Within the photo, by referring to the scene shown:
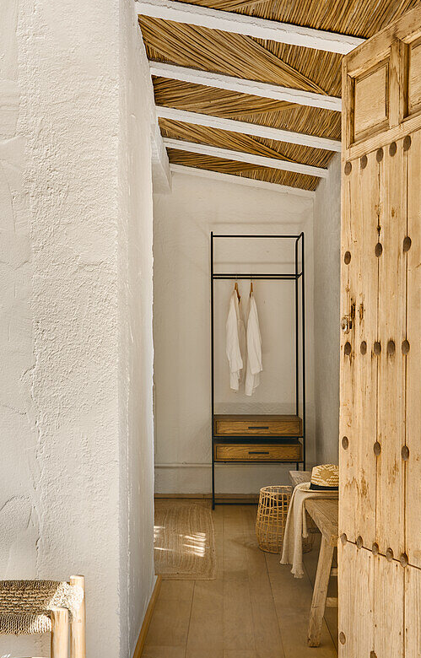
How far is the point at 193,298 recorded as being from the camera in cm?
607

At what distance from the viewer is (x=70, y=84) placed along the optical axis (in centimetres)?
253

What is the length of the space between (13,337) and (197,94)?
2.13m

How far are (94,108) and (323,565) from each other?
6.71ft

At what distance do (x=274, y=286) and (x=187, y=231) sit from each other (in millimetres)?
874

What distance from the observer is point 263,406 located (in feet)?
19.7

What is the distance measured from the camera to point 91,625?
2.44 meters

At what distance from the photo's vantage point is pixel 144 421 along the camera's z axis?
3.30m

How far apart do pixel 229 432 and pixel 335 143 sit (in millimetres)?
2307

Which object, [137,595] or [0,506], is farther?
[137,595]

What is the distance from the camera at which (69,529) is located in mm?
2450

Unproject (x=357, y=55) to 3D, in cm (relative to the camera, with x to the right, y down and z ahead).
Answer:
(44, -81, 219)

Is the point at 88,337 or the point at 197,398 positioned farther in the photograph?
the point at 197,398

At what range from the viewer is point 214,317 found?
606 cm

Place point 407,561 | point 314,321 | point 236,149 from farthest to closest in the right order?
1. point 314,321
2. point 236,149
3. point 407,561

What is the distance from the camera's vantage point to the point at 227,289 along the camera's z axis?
19.9 feet

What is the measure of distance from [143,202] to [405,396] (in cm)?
185

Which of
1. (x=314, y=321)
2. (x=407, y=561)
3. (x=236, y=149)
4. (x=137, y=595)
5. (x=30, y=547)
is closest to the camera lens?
(x=407, y=561)

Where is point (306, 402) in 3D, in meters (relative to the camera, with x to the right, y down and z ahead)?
(0.82, 0.63, 6.00)

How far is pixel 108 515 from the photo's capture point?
2457mm

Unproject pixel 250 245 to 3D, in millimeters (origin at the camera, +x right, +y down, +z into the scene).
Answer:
(332, -704, 6047)

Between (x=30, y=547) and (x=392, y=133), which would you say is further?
(x=30, y=547)

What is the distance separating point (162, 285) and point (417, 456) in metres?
4.37
